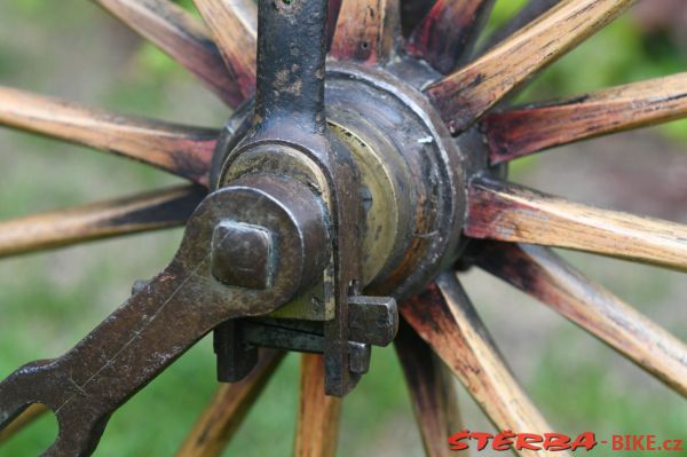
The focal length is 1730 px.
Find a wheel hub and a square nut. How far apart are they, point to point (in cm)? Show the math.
Wheel hub: at (385, 168), depth ≈ 63.9 cm
Square nut: at (242, 254), depth ≈ 58.4 cm
Difference across the image ≈ 5.9 cm
Depth difference = 63.9 - 58.4 = 5.5 cm
Total distance = √(difference across the image² + depth difference²) = √(5.9² + 5.5²) = 8.1 cm
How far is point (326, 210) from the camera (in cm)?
60.3
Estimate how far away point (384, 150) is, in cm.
64.5
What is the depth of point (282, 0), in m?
0.608
